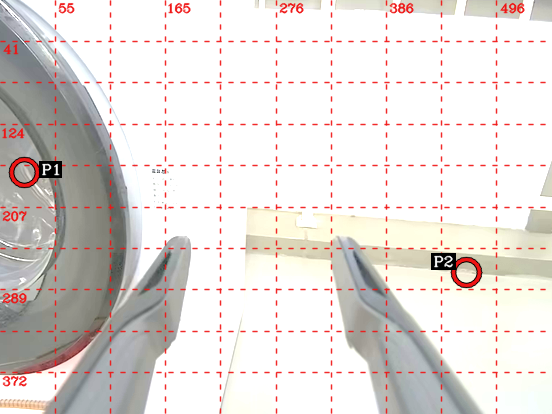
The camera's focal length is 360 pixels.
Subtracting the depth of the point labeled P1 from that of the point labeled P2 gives 2.9 ft.
